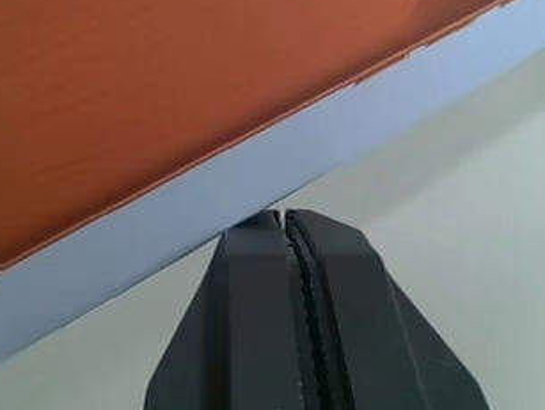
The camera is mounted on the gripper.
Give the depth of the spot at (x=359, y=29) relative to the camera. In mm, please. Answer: 109 millimeters
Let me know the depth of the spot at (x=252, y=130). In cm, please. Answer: 10 centimeters
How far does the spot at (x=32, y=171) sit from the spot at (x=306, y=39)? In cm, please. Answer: 4 centimeters
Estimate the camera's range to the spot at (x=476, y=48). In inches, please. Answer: 4 inches
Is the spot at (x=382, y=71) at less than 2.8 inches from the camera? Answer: No
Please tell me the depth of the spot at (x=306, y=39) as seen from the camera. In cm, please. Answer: 11 centimeters
